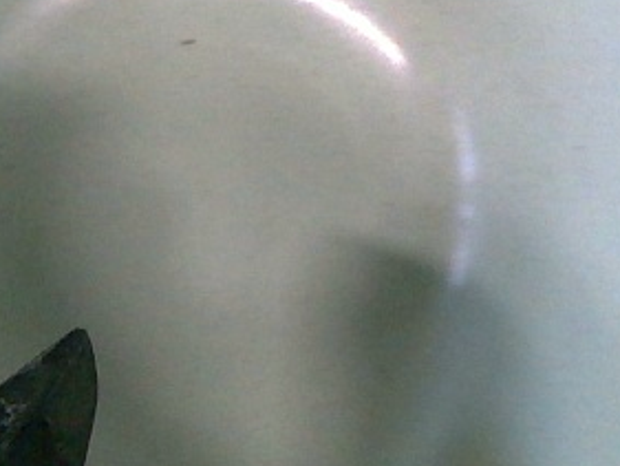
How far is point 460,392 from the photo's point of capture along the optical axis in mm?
129

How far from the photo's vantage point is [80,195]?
0.145 m

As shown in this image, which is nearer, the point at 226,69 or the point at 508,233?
the point at 508,233

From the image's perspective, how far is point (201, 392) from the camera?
0.453 ft

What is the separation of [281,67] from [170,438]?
60 millimetres

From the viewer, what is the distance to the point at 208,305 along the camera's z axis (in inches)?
5.51

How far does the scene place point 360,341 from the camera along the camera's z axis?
13.6 cm

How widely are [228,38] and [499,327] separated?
0.064m

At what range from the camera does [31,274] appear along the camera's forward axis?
0.145m

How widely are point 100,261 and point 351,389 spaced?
1.76 inches

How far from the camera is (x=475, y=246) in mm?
133

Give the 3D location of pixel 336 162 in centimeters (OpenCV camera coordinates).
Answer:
(0.4, -1.1, 14.0)

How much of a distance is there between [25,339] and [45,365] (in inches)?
2.02

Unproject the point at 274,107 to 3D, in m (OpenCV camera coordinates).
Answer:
(-0.006, -0.021, 0.143)

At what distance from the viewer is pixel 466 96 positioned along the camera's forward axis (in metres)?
0.132

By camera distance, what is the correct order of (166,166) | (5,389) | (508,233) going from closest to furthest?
1. (5,389)
2. (508,233)
3. (166,166)

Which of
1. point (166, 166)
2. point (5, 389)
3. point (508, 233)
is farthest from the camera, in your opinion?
point (166, 166)

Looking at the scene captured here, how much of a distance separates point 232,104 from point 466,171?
4.0 centimetres

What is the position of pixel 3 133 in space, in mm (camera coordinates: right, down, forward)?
(-51, -17, 148)

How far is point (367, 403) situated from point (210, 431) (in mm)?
24

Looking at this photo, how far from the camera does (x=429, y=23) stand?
13.3 cm

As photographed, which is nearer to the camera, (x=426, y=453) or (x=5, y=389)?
(x=5, y=389)
